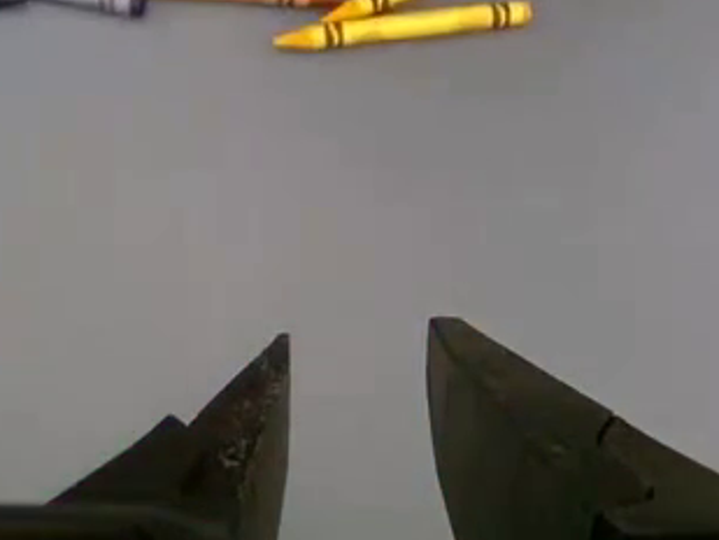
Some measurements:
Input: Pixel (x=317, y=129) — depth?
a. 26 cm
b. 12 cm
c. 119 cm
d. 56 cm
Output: a
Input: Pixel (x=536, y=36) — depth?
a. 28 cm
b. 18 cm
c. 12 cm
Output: a
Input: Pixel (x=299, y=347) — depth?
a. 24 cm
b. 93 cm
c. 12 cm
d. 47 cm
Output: a
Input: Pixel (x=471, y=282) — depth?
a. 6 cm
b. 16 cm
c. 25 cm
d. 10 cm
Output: c
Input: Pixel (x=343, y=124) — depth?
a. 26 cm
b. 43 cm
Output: a
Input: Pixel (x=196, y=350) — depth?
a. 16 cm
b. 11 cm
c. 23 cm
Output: c
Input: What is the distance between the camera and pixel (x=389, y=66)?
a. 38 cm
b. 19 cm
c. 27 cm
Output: c
